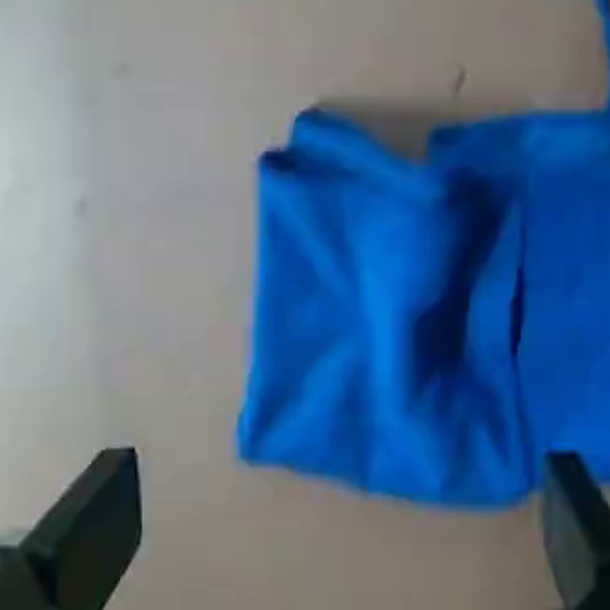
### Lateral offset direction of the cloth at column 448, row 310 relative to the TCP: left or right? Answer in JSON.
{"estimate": "right"}

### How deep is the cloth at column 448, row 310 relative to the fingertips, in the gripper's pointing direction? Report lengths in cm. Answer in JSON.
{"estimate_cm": 9.6}

